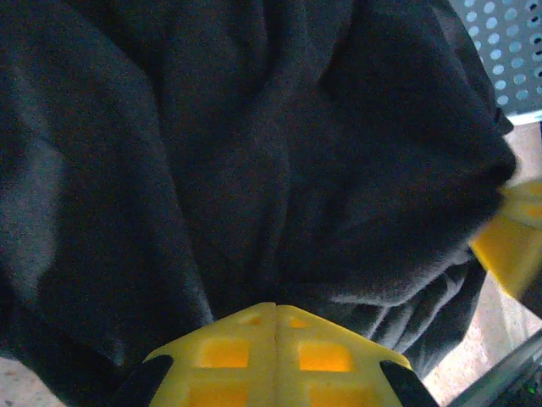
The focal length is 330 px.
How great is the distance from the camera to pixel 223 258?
11.0cm

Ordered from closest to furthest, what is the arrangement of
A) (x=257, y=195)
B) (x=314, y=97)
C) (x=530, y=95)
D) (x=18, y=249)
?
(x=18, y=249), (x=257, y=195), (x=314, y=97), (x=530, y=95)

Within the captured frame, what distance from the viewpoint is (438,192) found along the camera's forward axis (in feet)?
0.429

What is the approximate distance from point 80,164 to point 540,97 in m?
0.370

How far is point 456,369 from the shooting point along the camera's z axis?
0.295m

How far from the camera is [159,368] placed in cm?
6.0

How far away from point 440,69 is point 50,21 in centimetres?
14.5

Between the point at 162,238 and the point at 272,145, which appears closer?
the point at 162,238

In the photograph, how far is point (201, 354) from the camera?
0.223ft

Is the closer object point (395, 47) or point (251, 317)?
point (251, 317)

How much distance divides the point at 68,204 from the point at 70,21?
0.048m

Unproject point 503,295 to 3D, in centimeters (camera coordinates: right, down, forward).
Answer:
(27.7, 11.0, 38.8)

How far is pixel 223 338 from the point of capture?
71mm

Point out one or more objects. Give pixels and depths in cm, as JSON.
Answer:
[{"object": "t-shirt", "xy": [254, 153], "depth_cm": 11.2}]

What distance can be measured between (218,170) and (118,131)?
0.103 ft

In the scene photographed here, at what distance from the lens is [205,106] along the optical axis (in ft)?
0.353

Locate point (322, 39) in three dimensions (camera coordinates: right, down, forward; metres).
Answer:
(0.022, -0.070, 0.141)

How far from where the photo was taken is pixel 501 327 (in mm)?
376
